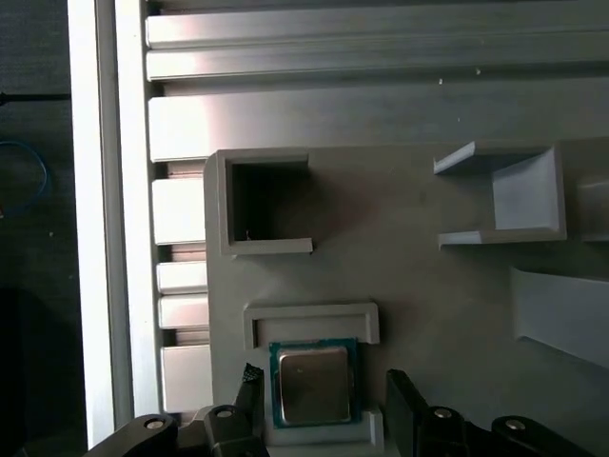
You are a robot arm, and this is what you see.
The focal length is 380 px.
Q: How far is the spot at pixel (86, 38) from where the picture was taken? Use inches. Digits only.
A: 7.1
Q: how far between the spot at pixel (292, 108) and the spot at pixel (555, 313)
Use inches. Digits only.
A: 5.7
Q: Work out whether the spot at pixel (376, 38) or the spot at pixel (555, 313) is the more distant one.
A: spot at pixel (376, 38)
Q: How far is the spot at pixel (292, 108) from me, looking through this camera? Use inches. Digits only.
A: 7.1
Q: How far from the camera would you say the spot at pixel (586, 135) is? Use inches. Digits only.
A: 7.2
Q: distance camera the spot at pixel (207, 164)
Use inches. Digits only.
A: 6.9
